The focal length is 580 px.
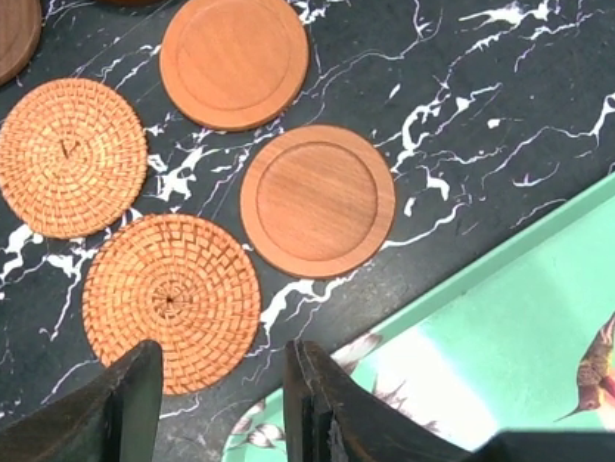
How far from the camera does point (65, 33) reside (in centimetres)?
36.6

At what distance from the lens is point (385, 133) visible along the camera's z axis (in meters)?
0.351

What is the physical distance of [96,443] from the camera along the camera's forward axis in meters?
0.077

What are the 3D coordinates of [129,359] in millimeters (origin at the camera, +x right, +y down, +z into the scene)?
(-38, 28, 120)

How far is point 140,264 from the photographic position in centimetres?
33.7

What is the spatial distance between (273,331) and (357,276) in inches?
2.28

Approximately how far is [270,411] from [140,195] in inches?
5.90

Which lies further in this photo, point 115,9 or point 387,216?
point 115,9

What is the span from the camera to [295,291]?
33.8cm

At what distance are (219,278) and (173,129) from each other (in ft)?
0.317

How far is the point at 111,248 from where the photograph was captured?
0.338 metres

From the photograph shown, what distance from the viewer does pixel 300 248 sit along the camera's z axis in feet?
1.100

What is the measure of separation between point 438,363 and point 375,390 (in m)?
0.038

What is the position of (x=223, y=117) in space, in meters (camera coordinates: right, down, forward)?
(-0.050, -0.067, 0.348)

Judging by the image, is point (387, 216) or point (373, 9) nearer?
point (387, 216)

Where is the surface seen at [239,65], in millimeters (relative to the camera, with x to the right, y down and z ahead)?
(-41, -98, 353)

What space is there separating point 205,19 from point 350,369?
22.5 centimetres

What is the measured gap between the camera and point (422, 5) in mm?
363

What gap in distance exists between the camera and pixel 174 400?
0.329 meters

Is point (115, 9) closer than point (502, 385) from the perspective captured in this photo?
No

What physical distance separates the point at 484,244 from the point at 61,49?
0.285m
